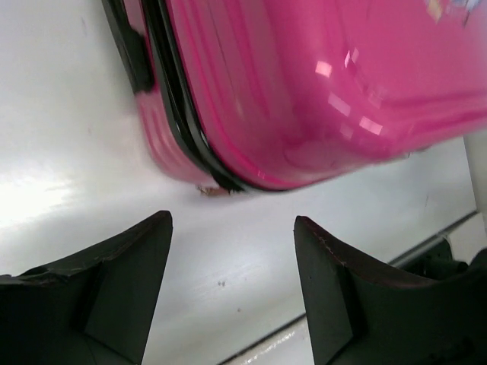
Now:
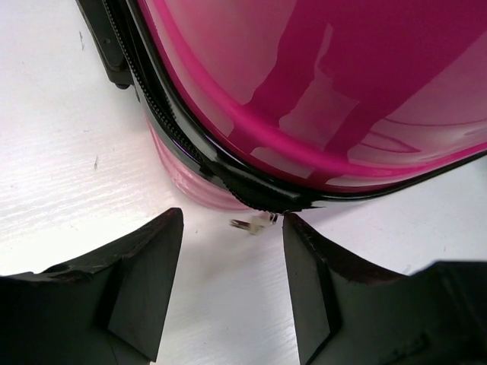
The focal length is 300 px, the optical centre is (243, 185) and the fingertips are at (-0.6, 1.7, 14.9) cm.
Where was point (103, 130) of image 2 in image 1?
[98, 108]
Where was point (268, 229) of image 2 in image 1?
[220, 196]
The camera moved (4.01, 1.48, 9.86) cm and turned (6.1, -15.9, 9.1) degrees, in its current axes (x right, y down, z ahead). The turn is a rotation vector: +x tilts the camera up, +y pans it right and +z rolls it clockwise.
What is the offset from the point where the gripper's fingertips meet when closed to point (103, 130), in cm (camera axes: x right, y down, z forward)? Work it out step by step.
Same point in image 1: (98, 108)
Lens distortion: small
Without the rotation = (98, 108) rotated by (-6.1, 15.9, -9.1) degrees = (185, 162)
Parallax in x = 185 − 103 = 82 px
Pixels from centre = 185 − 243 = -58 px
Depth = (focal length × move right − pixels from centre × move ahead) ÷ parallax = (300 × 4.01 − (-58) × 9.86) ÷ 82 = (1203 − (-571.88)) ÷ 82 = 1774.88 ÷ 82 = 21.6 cm
Right of the camera = (x − centre x) × depth ÷ focal length = (103 − 243) × 21.6 ÷ 300 = -10.1 cm
Down from the camera = (y − centre y) × depth ÷ focal length = (130 − 185) × 21.6 ÷ 300 = -4.0 cm
From the fingertips = (right, down, depth) − fingertips = (-10.1, -4.0, 21.6) − (-0.6, 1.7, 14.9) = (-9.5, -5.7, 6.7) cm
Is that point where the fingertips would close? no
